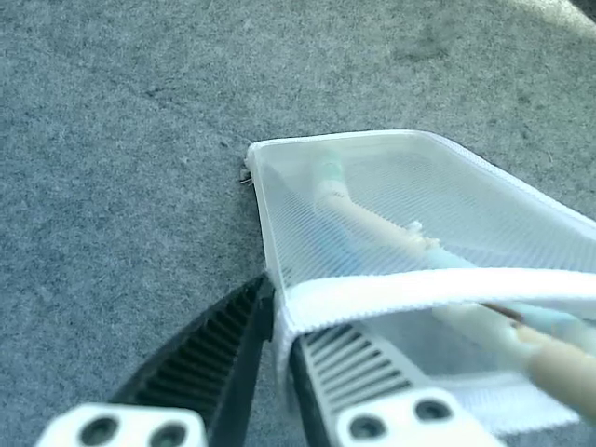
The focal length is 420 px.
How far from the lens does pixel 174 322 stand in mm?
259

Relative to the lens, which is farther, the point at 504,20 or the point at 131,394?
the point at 504,20

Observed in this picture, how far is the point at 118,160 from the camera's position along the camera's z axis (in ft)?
0.888

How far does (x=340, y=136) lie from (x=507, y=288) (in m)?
0.175

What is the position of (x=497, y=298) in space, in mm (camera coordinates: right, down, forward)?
(51, 19, 106)

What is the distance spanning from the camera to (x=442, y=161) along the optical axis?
0.852 ft

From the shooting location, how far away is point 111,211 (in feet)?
0.877

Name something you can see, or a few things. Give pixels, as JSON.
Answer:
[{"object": "white mesh pouch", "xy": [372, 199]}]

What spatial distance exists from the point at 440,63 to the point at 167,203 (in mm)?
199

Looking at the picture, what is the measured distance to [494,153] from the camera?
26.8cm

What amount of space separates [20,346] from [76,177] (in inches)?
4.32

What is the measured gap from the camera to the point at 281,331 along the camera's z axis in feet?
0.344

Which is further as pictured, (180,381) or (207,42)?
(207,42)

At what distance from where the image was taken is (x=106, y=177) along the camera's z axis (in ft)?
0.885

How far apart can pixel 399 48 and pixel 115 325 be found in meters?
0.252

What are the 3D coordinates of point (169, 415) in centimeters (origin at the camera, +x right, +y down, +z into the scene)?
(-2.2, 3.4, 7.4)

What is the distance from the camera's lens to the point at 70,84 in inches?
10.90

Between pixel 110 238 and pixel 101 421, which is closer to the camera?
pixel 101 421
